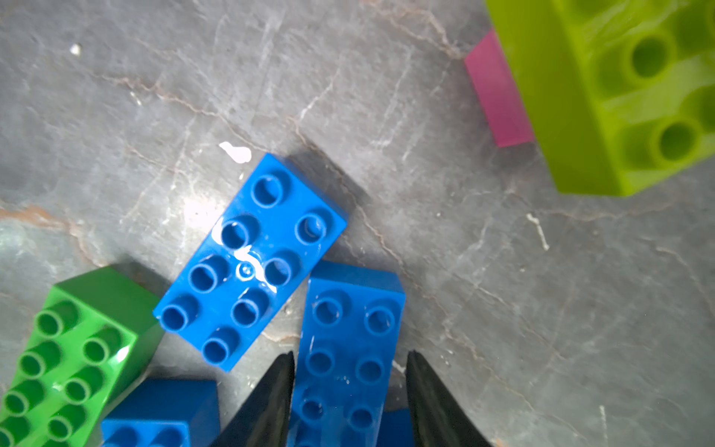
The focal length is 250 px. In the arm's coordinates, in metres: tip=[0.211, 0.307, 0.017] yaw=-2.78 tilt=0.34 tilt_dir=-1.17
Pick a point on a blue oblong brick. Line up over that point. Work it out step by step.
Blue oblong brick: at (352, 328)
Where the gripper would land: (353, 366)
Offset right in the image ~ 0.000 m
Offset up in the image ~ 0.020 m
Image right, in the arm's axes = (cos(yaw), sin(yaw)) = (cos(-2.78), sin(-2.78)) = (-0.935, -0.354)
Image up, in the arm's axes = (-sin(yaw), cos(yaw)) = (0.354, -0.935)
Move = offset right * image right + offset up * image up = 0.000 * (-0.935, -0.354) + 0.020 * (0.354, -0.935) = (0.007, -0.019) m
Goal = tip + move = (0.211, 0.307) + (0.007, -0.019) = (0.218, 0.288) m
Length of the move = sqrt(0.007**2 + (-0.019)**2) = 0.02025 m
Lined up before moving (within 0.02 m)? 0.02025 >= 0.02, so no
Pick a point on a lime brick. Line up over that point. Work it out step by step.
Lime brick: at (619, 97)
Where the gripper would land: (353, 366)
Offset right in the image ~ 0.055 m
Offset up in the image ~ 0.080 m
Image right, in the arm's axes = (cos(yaw), sin(yaw)) = (cos(-2.78), sin(-2.78)) = (-0.935, -0.354)
Image up, in the arm's axes = (-sin(yaw), cos(yaw)) = (0.354, -0.935)
Move = offset right * image right + offset up * image up = 0.055 * (-0.935, -0.354) + 0.080 * (0.354, -0.935) = (-0.023, -0.094) m
Goal = tip + move = (0.211, 0.307) + (-0.023, -0.094) = (0.188, 0.213) m
Length of the move = sqrt((-0.023)**2 + (-0.094)**2) = 0.097 m
Lined up before moving (within 0.02 m)? 0.097 >= 0.02, so no
